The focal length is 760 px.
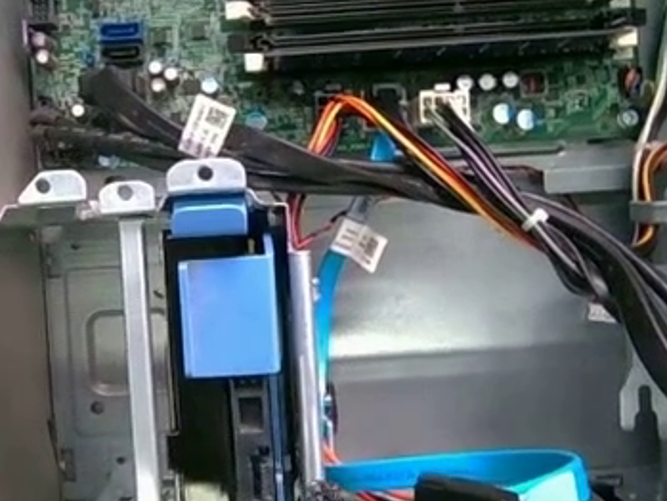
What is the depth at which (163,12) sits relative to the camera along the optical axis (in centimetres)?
29.8

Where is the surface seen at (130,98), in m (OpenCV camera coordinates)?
(-0.067, -0.051, 0.245)

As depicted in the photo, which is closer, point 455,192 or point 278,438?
point 278,438

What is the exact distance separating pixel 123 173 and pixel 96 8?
6.7cm

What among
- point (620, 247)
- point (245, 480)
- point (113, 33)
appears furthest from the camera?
point (113, 33)

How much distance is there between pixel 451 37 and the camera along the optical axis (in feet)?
0.99

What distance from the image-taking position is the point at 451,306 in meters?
0.33

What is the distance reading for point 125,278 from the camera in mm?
166

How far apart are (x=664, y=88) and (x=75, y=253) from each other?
0.25 m

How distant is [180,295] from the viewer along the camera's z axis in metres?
0.16

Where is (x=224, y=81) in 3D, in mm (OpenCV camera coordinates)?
(-44, -68, 301)

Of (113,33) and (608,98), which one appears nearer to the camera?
(113,33)

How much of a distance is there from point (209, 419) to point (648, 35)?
0.25 metres

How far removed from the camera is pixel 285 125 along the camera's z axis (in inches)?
11.95

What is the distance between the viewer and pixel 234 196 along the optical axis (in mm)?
167

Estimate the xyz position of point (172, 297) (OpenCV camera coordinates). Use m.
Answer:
(-0.036, 0.010, 0.167)

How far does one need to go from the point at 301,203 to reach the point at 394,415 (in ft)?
0.39

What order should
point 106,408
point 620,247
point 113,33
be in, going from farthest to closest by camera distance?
point 106,408 > point 113,33 > point 620,247

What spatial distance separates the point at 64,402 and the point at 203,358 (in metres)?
0.17

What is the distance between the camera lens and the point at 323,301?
27.1cm

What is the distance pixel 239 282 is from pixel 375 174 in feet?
0.32

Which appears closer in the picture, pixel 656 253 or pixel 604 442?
pixel 656 253

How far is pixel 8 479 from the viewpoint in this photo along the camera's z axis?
0.24 m
